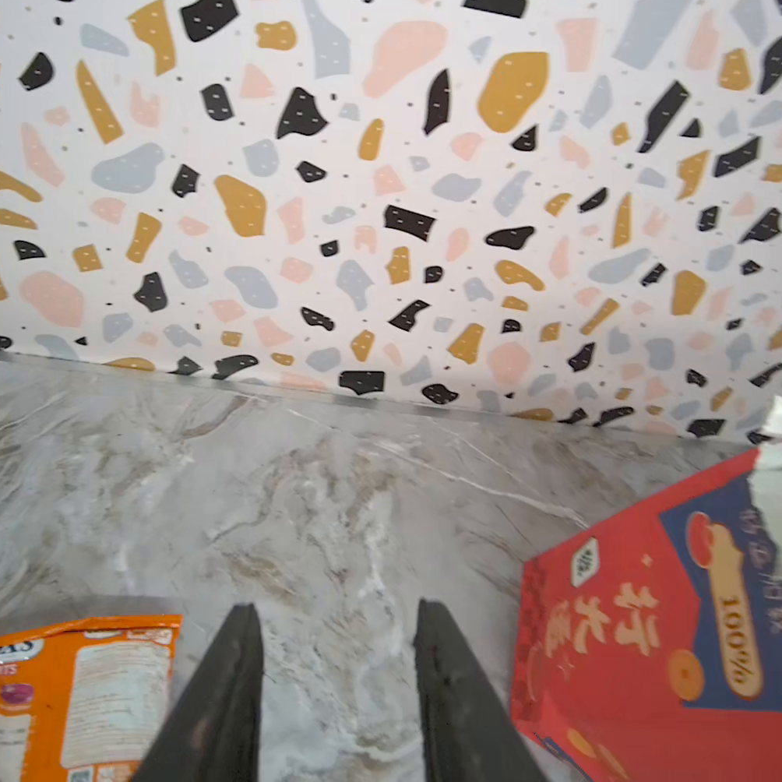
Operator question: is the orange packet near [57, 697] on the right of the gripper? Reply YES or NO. NO.
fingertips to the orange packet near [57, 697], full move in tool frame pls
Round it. Shift 16 centimeters left, 22 centimeters down and 12 centimeters forward.
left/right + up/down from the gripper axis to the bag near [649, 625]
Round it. To center the bag near [649, 625] on the tool axis, the gripper moves 17 centimeters right and 17 centimeters down.
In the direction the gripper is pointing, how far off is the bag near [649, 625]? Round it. Still 13 centimeters.
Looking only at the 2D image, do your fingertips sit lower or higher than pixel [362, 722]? In the 2D image, the fingertips appear higher than pixel [362, 722].
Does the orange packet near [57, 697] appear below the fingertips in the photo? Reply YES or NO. YES.
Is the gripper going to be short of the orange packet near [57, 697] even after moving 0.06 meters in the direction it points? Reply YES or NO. YES.
